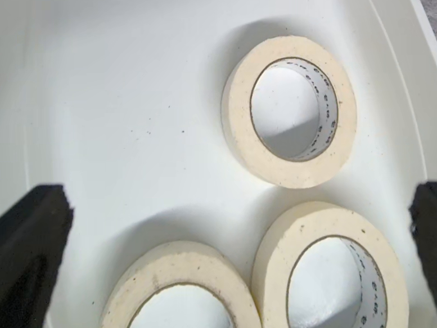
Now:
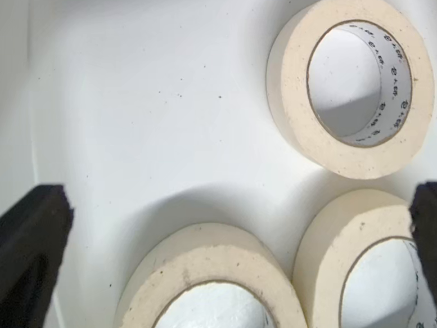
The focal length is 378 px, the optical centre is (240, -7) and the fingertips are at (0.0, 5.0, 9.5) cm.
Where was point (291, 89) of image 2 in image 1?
[237, 117]
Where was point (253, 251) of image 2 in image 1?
[212, 256]
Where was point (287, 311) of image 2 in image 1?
[241, 305]
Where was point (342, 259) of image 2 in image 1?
[287, 257]
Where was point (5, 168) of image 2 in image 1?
[5, 180]
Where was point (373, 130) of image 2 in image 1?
[312, 149]
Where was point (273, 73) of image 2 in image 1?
[225, 107]
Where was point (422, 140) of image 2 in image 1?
[349, 152]
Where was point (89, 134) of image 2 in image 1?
[74, 171]
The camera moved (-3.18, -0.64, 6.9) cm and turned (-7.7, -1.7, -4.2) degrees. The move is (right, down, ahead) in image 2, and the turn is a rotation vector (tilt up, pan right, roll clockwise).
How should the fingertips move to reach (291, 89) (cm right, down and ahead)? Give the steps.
Match in image 1: (237, 117)
Lens distortion: small
With the camera's turn undone = (237, 117) rotated by (7.7, 1.7, 4.2) degrees = (241, 63)
Parallax in x = 241 - 291 = -50 px
Pixels from centre = 241 - 240 = 1 px
Depth = (focal length * move right - pixels from centre * move ahead) / parallax = (378 * (-3.18) - 1 * 6.9) / (-50) = (-1202.04 - 6.9) / (-50) = -1208.94 / (-50) = 24.2 cm
Right of the camera: about 3.3 cm
Down from the camera: about 5.7 cm
From the fingertips = (right, down, depth) - fingertips = (3.3, 5.7, 24.2) - (0.0, 5.0, 9.5) = (3.3, 0.7, 14.7) cm
Between the fingers? no
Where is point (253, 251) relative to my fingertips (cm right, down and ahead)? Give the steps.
Match in image 1: (212, 256)
Lens distortion: small
With the camera's turn undone = (212, 256) rotated by (7.7, 1.7, 4.2) degrees = (209, 184)
Parallax in y = 184 - 251 = -67 px
Pixels from centre = 184 - (-7) = 191 px
Depth = (focal length * move down - pixels from centre * move ahead) / parallax = (378 * (-0.64) - 191 * 6.9) / (-67) = (-241.92 - 1317.9) / (-67) = -1559.82 / (-67) = 23.3 cm
Right of the camera: about 0.9 cm
Down from the camera: about 14.9 cm
From the fingertips = (right, down, depth) - fingertips = (0.9, 14.9, 23.3) - (0.0, 5.0, 9.5) = (0.9, 9.9, 13.8) cm
Between the fingers? no
